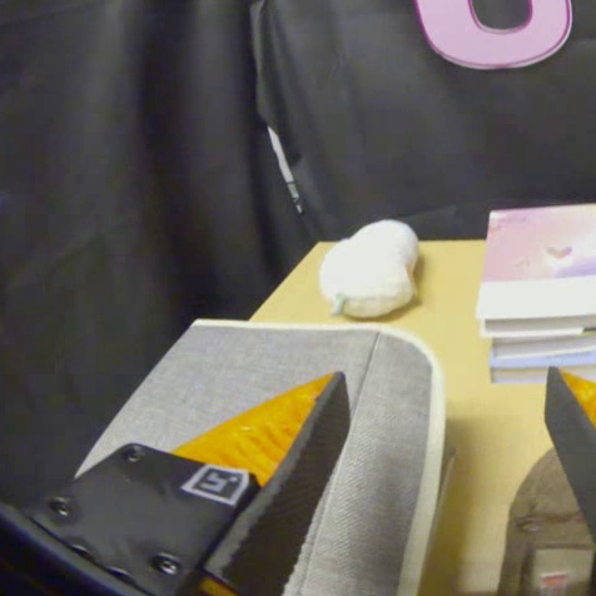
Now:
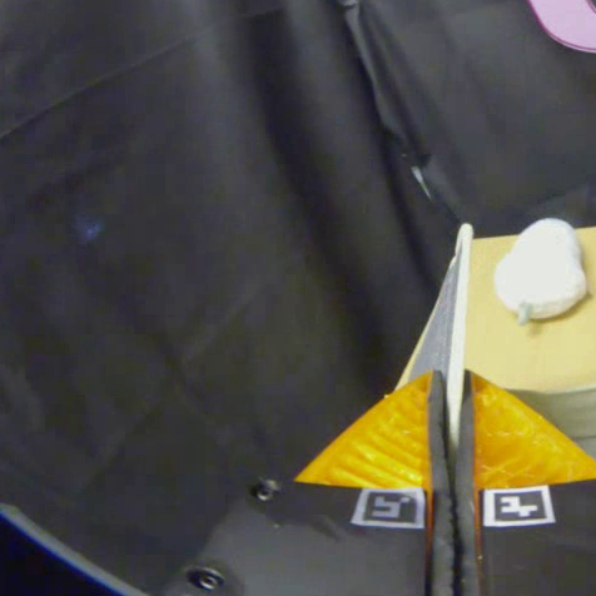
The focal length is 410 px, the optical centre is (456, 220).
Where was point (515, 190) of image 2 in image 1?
[376, 200]
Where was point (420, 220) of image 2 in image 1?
[276, 214]
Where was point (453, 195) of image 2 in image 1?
[318, 199]
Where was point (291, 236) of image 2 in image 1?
[134, 198]
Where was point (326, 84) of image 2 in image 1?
[211, 65]
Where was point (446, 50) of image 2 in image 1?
[332, 51]
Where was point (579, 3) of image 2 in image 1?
[463, 15]
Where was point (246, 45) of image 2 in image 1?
[149, 14]
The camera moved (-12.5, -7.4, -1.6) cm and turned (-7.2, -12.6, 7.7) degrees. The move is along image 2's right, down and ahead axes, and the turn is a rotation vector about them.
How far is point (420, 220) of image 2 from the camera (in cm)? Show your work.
In image 1: (276, 214)
Lens distortion: too large to triangulate
Depth by eye ≈ 90.1 cm
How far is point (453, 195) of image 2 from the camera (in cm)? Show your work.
In image 1: (318, 199)
Lens distortion: too large to triangulate
Depth by eye ≈ 94.6 cm
